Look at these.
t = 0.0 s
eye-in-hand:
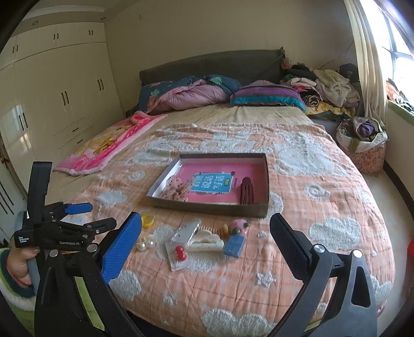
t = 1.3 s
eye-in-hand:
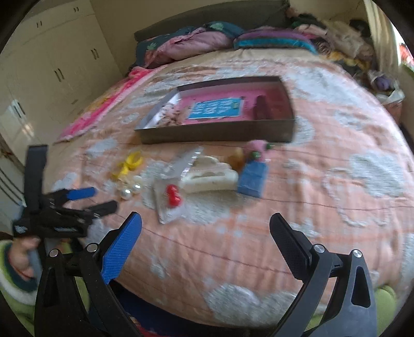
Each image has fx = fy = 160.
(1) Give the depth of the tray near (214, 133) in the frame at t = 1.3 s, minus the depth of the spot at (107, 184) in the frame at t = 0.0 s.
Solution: -29.1 cm.
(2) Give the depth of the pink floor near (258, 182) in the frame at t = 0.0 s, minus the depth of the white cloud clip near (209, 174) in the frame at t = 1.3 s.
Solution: 21.6 cm.
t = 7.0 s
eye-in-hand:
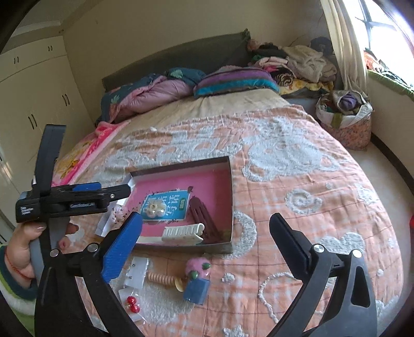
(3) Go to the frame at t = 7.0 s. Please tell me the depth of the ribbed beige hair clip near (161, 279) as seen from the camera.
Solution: 21.1 cm.
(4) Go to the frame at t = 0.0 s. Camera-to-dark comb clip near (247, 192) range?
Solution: 38.3 cm.
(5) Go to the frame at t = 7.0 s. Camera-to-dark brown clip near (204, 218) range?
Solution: 28.9 cm.
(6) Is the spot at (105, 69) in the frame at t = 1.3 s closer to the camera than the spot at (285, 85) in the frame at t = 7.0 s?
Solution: No.
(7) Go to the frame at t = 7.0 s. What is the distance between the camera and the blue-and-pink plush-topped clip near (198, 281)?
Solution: 18.9 cm.
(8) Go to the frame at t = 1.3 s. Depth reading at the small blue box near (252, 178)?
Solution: 18.2 cm.
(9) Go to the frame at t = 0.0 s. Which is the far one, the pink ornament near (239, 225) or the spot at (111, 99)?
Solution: The spot at (111, 99).
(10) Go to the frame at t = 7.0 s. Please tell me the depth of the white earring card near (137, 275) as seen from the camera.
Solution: 21.4 cm.
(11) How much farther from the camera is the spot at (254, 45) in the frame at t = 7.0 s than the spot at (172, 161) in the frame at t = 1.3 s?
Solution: 110.0 cm.
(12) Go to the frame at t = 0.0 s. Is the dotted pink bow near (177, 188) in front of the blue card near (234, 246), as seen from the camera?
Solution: No.
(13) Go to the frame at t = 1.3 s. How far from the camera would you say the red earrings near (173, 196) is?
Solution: 20.0 cm.
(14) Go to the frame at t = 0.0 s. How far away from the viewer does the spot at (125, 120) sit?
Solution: 160.5 cm.
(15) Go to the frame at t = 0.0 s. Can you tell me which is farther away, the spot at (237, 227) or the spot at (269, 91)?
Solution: The spot at (269, 91).
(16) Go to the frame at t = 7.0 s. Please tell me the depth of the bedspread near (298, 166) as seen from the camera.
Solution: 34.2 cm.
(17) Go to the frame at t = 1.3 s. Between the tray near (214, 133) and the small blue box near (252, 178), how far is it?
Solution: 10.6 cm.
